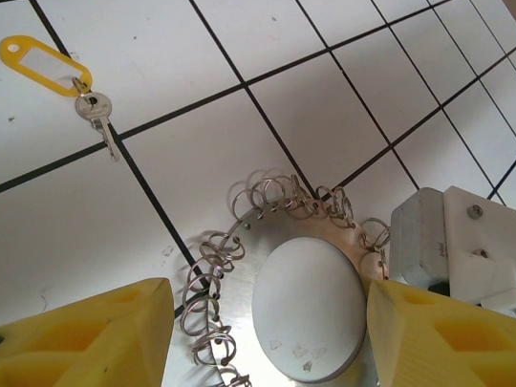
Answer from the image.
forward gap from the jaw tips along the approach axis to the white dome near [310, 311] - 0.103 m
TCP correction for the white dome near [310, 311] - Right by 0.027 m / down by 0.120 m
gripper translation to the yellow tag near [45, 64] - Left by 0.125 m / up by 0.027 m / forward by 0.142 m
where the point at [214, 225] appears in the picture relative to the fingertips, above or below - Above
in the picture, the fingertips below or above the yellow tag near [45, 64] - Below
